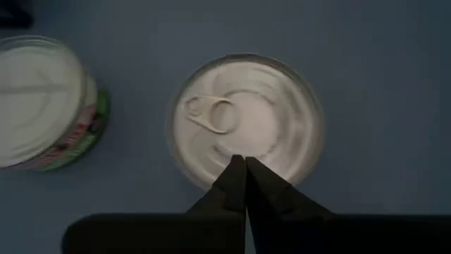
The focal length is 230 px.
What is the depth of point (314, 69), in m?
0.17
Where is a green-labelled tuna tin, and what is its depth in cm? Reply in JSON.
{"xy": [53, 104], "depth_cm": 13.3}
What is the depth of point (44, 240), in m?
0.14
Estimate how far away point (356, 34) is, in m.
0.18
